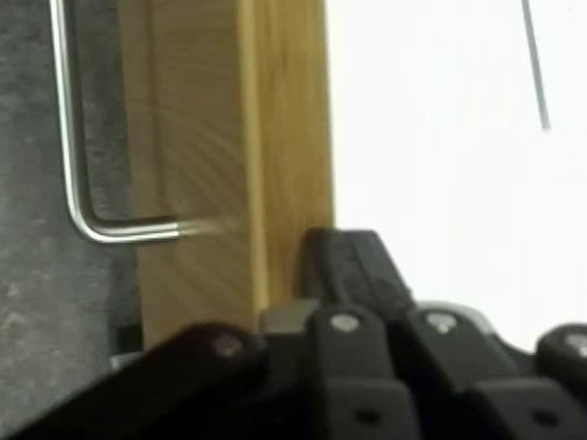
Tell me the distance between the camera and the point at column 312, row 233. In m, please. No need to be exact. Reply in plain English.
Roughly 0.17 m.

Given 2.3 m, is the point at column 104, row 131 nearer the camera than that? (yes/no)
yes

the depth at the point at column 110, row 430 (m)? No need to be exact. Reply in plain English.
It's roughly 0.10 m from the lens.

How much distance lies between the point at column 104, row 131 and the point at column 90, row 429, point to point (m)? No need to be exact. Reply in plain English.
The distance is about 0.90 m.

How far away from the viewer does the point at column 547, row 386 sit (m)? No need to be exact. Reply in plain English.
Around 0.11 m.

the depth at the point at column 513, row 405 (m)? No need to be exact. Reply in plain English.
Roughly 0.11 m.

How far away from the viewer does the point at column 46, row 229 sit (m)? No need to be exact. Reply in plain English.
0.96 m.

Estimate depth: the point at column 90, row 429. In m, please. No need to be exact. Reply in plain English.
It's roughly 0.10 m from the lens.

